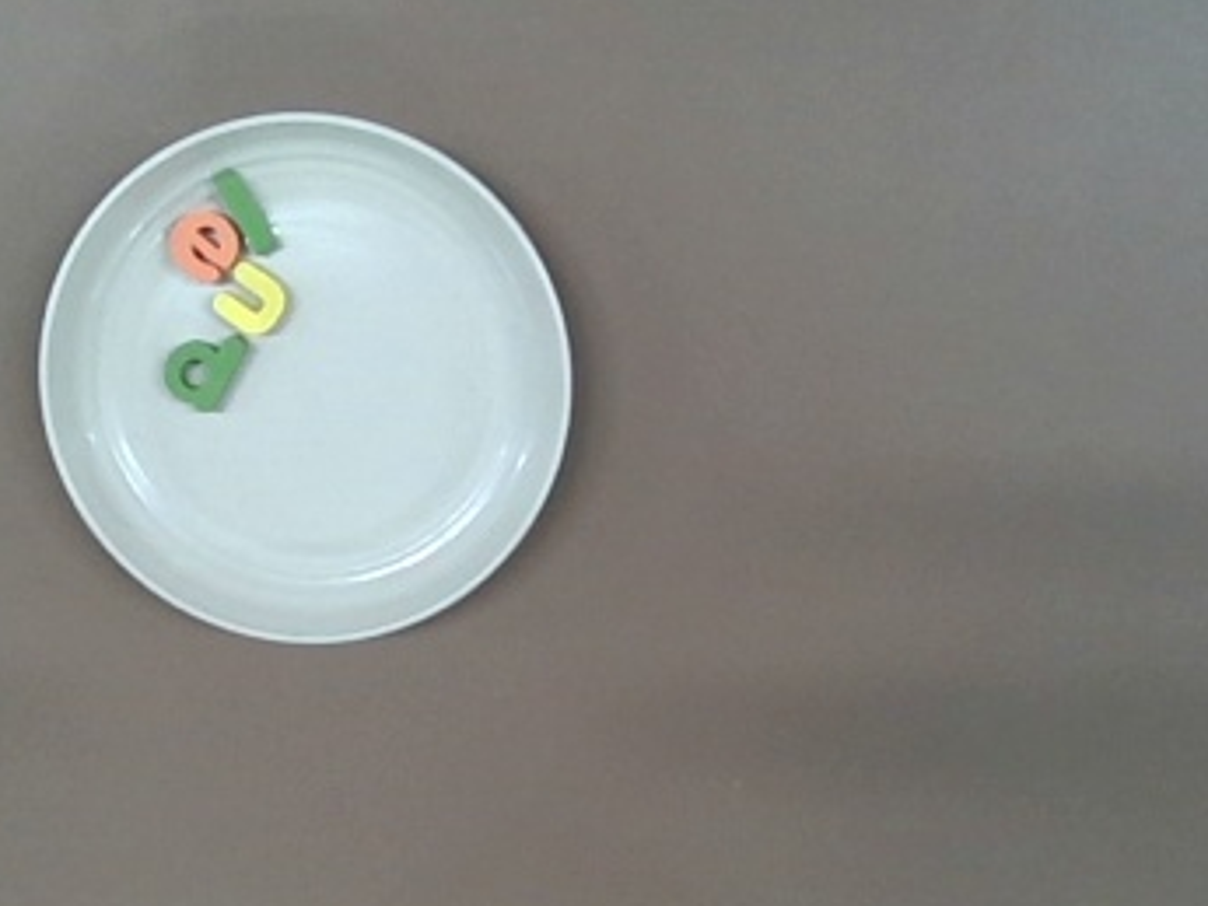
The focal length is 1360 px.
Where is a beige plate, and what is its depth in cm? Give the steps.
Pixel: (393, 459)
Endpoints: (40, 379), (572, 379)
Apparent size = 572 - 40 = 532 px
True size ≈ 20.0 cm
Depth = focal length × true size / apparent size = 1360 × 20.0 / 532 = 51.1 cm
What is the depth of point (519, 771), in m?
0.567
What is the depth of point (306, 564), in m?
0.542
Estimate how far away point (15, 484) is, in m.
0.546
